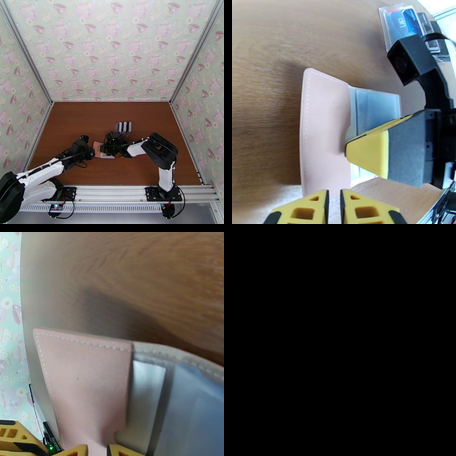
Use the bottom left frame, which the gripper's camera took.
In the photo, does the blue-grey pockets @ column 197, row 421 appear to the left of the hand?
No.
